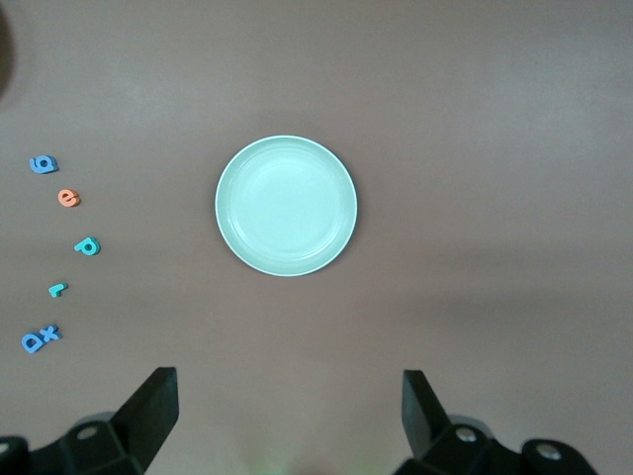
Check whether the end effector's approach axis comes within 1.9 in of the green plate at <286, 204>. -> No
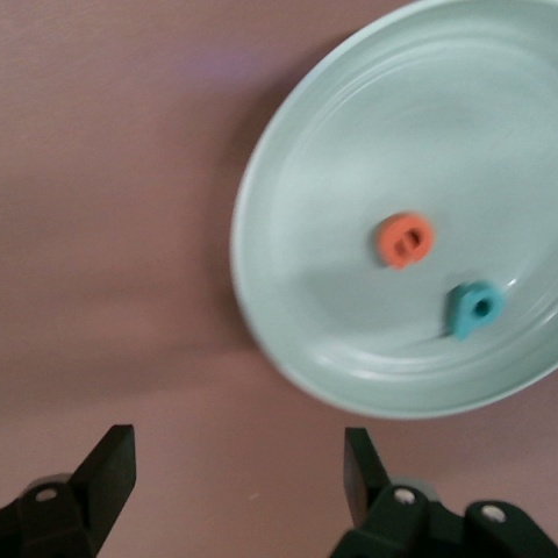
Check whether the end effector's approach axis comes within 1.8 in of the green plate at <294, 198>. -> No
